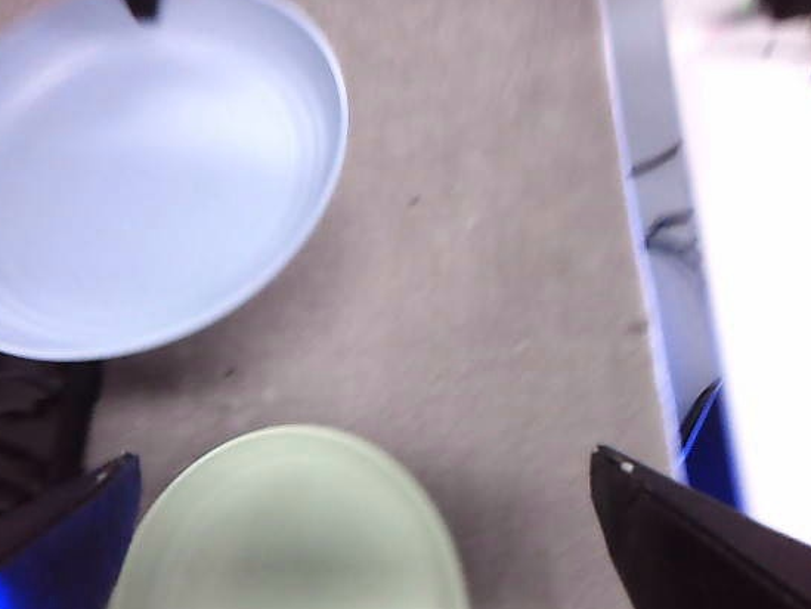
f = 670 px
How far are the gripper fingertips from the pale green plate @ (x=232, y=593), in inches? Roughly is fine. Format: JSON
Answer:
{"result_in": 2}
